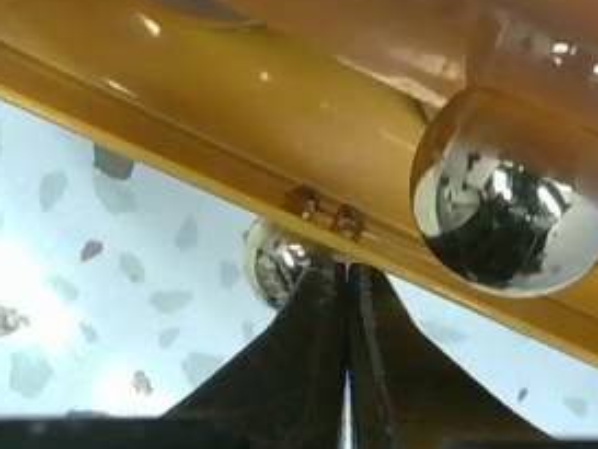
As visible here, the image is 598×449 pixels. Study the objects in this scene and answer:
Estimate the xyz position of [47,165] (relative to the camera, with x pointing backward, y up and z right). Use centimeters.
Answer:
(-29.1, 2.0, -8.3)

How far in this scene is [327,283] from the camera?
130mm

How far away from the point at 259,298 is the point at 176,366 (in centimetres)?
4.0

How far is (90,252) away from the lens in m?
0.298

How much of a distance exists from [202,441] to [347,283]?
9.7cm

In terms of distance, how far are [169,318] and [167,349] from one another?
0.036ft

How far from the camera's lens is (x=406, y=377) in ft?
0.304

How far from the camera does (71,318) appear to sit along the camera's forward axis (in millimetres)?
302

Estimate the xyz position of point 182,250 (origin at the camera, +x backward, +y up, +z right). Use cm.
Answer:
(-30.2, -0.9, -4.0)

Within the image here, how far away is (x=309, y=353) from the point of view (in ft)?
0.330

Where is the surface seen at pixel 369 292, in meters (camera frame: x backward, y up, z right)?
(-0.125, -0.010, 0.010)

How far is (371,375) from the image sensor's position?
0.311 ft

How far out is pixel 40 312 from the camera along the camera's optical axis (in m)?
0.301

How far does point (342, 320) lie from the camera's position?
4.60 inches

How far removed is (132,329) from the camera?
0.305m
